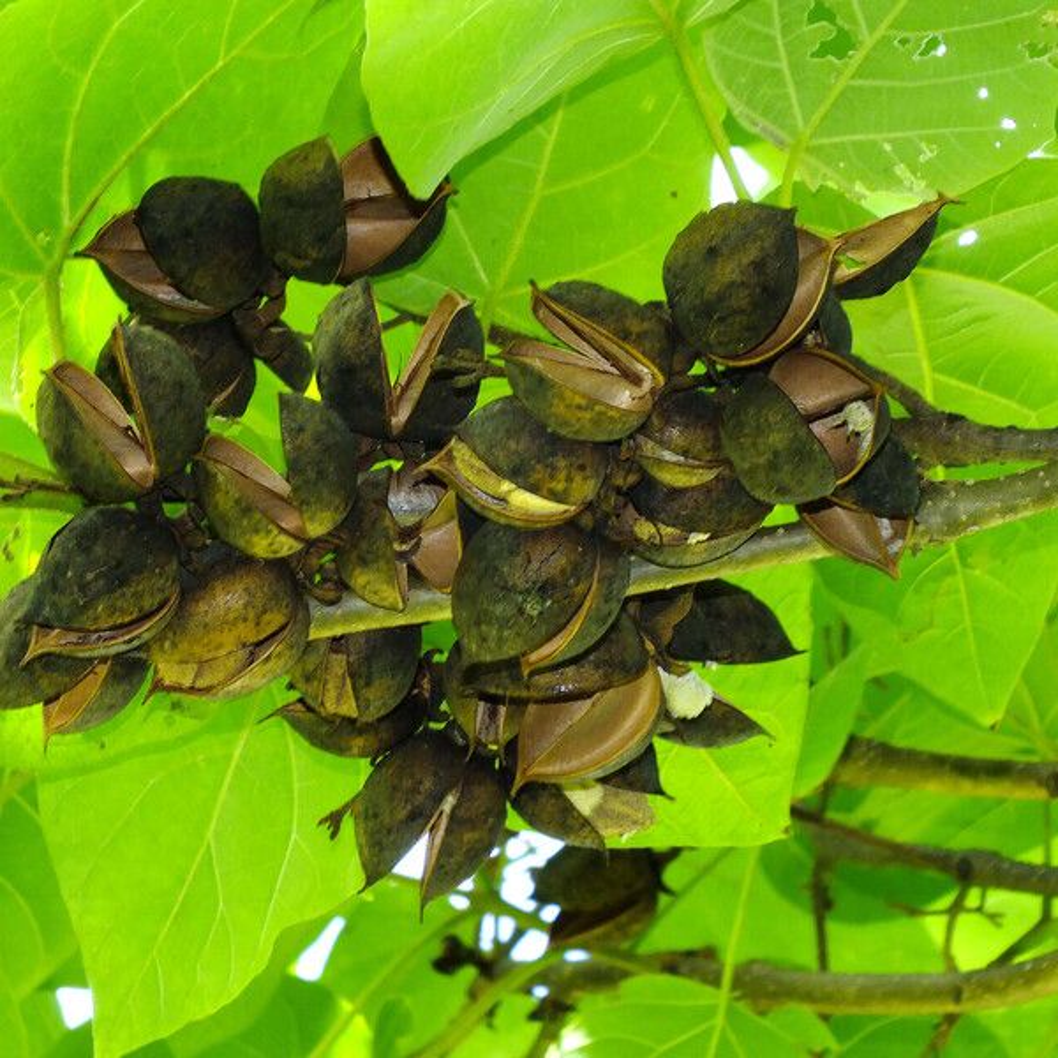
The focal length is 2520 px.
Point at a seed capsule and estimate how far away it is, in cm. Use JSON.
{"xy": [344, 214], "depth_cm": 57.0}
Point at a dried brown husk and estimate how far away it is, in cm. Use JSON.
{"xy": [519, 468], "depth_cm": 48.7}
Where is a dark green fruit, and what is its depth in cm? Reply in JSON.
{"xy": [732, 277], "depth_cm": 48.3}
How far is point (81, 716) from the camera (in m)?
0.528
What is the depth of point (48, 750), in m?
0.646
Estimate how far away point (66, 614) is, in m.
0.490
